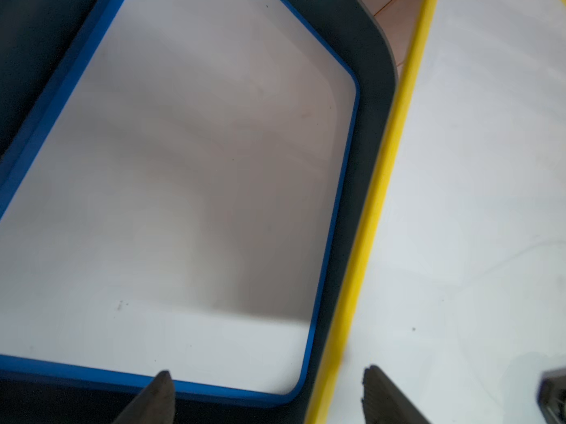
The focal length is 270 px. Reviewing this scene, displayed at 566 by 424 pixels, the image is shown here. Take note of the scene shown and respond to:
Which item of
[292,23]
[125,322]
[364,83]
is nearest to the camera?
[125,322]

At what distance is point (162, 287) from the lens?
156 mm

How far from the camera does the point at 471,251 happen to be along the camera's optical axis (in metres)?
0.13

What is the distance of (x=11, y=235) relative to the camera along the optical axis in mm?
120

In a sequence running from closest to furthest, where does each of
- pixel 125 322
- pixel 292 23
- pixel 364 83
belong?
pixel 125 322, pixel 292 23, pixel 364 83

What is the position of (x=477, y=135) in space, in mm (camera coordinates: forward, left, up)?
(128, -86, 32)

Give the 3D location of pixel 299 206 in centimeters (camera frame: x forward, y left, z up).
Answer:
(22.6, -1.2, 0.4)

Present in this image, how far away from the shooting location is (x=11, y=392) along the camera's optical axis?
0.12m

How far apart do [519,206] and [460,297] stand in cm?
5.5

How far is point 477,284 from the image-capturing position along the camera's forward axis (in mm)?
127

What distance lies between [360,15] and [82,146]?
0.831 feet

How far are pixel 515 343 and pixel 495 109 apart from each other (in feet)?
0.35

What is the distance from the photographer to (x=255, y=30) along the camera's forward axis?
0.736 feet

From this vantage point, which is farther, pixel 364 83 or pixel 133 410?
pixel 364 83

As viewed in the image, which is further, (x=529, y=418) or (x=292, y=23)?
(x=292, y=23)

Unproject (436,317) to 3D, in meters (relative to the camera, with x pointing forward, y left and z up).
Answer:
(0.118, -0.065, -0.042)

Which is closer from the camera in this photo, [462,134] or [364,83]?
[462,134]

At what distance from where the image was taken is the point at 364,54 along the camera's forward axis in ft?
0.93

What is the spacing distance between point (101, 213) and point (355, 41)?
267mm

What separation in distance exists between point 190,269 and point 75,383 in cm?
7.6

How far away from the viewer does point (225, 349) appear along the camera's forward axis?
17.3cm

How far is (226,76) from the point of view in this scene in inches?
7.95

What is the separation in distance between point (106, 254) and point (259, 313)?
0.10 m
